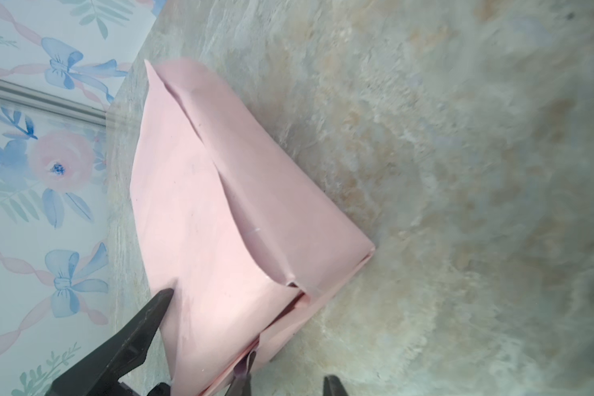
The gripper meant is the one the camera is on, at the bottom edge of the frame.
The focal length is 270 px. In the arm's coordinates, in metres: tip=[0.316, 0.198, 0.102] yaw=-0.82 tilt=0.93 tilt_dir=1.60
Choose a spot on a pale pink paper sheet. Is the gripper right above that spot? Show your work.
Pale pink paper sheet: at (247, 239)
Going straight down, the gripper lands at: (392, 338)
Offset right in the image ~ -0.030 m
Offset up in the image ~ 0.053 m
Image right, in the arm's axes = (cos(yaw), sin(yaw)) = (cos(-0.82), sin(-0.82)) = (0.682, -0.731)
Image up, in the arm's axes = (-sin(yaw), cos(yaw)) = (0.731, 0.682)
Move = offset right * image right + offset up * image up = -0.030 * (0.682, -0.731) + 0.053 * (0.731, 0.682) = (0.018, 0.058) m
Goal = tip + move = (0.316, 0.198) + (0.018, 0.058) = (0.334, 0.256) m
Length of the move = sqrt(0.018**2 + 0.058**2) = 0.061 m
Lined up (within 0.02 m)? 0.061 >= 0.02, so no
